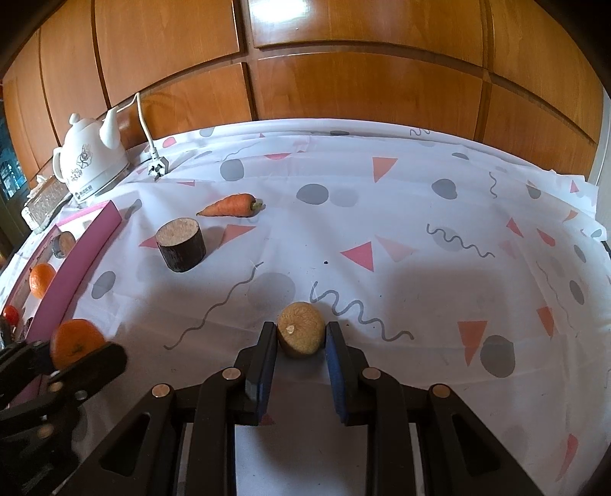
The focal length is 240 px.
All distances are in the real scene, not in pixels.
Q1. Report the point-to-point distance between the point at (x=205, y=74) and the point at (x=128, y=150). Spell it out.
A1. Two hundred sixty millimetres.

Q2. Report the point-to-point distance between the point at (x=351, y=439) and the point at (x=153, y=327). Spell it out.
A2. One hundred thirty-four millimetres.

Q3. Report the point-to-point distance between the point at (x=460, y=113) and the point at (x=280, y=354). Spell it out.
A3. Four hundred nineteen millimetres.

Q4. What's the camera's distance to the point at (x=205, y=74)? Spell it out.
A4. Two hundred eighty-four millimetres.

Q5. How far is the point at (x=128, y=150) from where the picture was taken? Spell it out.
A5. Three hundred eighty-six millimetres.

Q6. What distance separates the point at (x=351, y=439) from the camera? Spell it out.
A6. Eighty-five millimetres.

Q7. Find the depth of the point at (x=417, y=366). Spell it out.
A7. One hundred six millimetres.

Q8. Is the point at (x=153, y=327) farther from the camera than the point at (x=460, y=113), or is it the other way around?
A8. The point at (x=460, y=113).

